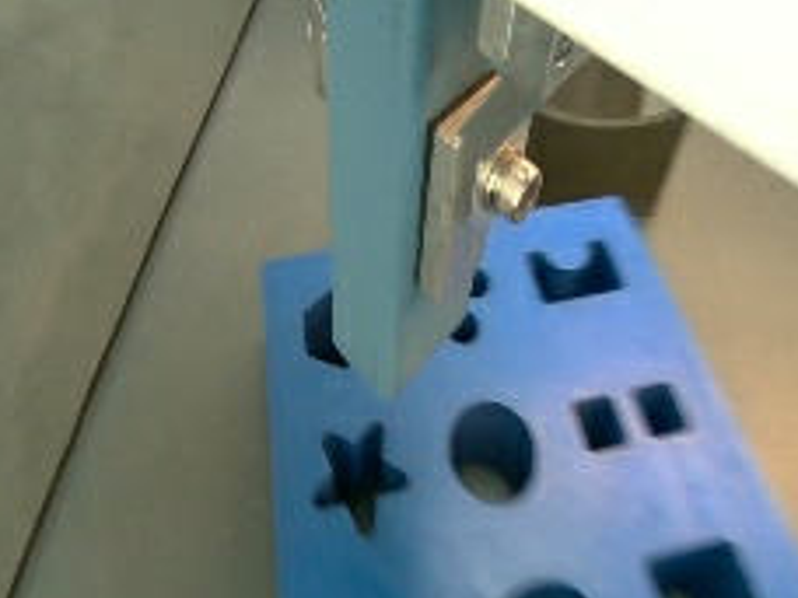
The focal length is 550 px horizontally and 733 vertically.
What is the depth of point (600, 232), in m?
0.33
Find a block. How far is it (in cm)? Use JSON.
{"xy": [558, 550], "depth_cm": 24.3}
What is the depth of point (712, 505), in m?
0.25
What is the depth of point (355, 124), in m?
0.12
